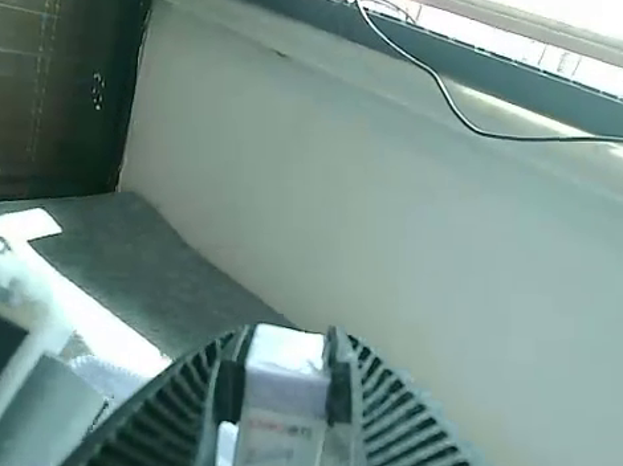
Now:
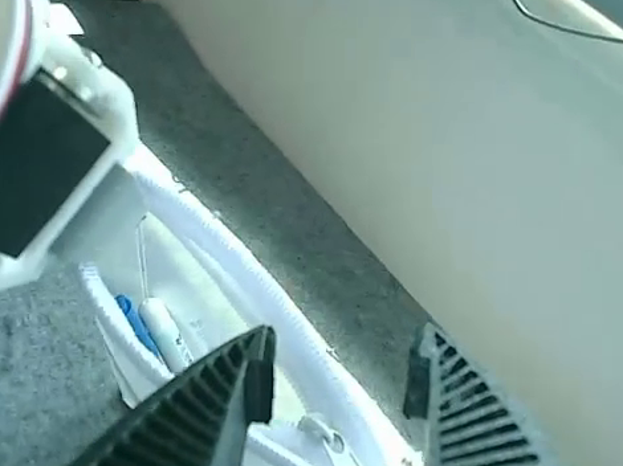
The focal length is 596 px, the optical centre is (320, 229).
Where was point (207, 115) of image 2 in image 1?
[193, 286]
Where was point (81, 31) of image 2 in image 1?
[59, 230]
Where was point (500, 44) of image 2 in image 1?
[462, 164]
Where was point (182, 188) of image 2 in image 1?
hidden
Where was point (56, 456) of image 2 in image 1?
out of view
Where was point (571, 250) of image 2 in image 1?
[591, 353]
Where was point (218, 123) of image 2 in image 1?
[205, 292]
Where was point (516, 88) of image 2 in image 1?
[488, 201]
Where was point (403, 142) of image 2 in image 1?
[392, 274]
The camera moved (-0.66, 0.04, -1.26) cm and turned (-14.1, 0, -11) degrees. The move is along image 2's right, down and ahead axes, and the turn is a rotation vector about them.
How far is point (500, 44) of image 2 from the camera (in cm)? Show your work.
In image 1: (462, 164)
Lens distortion: small
Corrected for the turn = (462, 164) rotated by (14.1, 0, 11) degrees = (495, 40)
Disparity in x = 495 − 500 = -5 px, too small to triangulate
Depth ≈ 43.8 cm
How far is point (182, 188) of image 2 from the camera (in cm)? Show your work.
In image 1: hidden, so can't triangulate
Depth ≈ 49.9 cm
